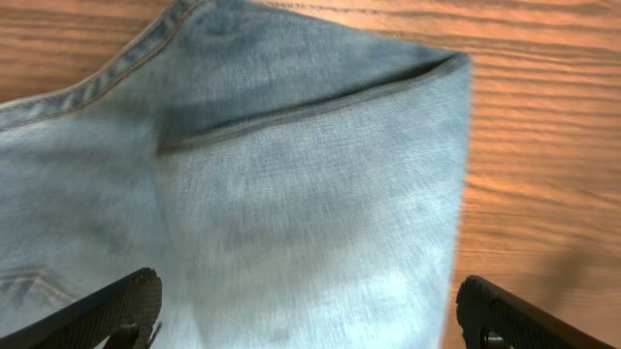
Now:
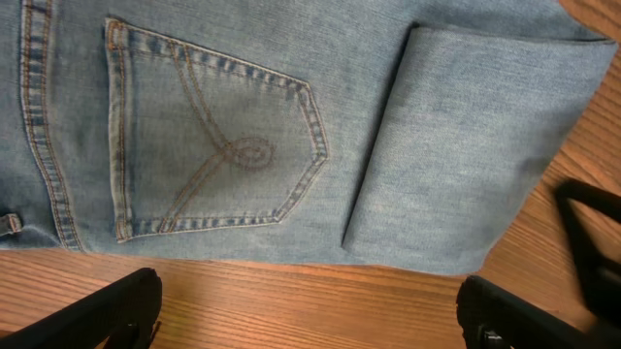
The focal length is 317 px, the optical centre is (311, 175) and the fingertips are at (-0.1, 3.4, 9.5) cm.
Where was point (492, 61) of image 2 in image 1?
[279, 161]
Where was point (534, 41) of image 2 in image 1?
[323, 112]
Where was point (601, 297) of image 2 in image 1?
out of view
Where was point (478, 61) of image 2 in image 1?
[259, 168]
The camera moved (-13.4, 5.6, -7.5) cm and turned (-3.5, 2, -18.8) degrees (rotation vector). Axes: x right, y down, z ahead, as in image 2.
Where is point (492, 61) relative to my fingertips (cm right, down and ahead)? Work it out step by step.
In image 1: (279, 161)
Lens distortion: small
Corrected for the turn = (279, 161) rotated by (3.5, -2, 18.8) degrees = (277, 130)
Parallax in x = 277 - 492 = -215 px
Pixels from centre = 277 - 311 = -34 px
Depth = (focal length · move right - pixels from centre · move ahead) / parallax = (317 · (-13.4) - (-34) · (-7.5)) / (-215) = (-4247.8 - 255) / (-215) = -4502.8 / (-215) = 20.9 cm
Right of the camera ≈ 12.1 cm
Down from the camera ≈ -7.6 cm
Offset = (right, down, depth) - fingertips = (12.1, -7.6, 20.9) - (-0.1, 3.4, 9.5) = (12.2, -11.0, 11.4) cm
Is that point where the fingertips would close? no
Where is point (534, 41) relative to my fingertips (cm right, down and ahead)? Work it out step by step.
In image 1: (323, 112)
Lens distortion: small
Corrected for the turn = (323, 112) rotated by (3.5, -2, 18.8) degrees = (335, 98)
Parallax in x = 335 - 534 = -199 px
Pixels from centre = 335 - 311 = 24 px
Depth = (focal length · move right - pixels from centre · move ahead) / parallax = (317 · (-13.4) - 24 · (-7.5)) / (-199) = (-4247.8 - (-180)) / (-199) = -4067.8 / (-199) = 20.4 cm
Right of the camera ≈ 14.5 cm
Down from the camera ≈ -8.8 cm
Offset = (right, down, depth) - fingertips = (14.5, -8.8, 20.4) - (-0.1, 3.4, 9.5) = (14.6, -12.2, 10.9) cm
Is that point where the fingertips would close? no
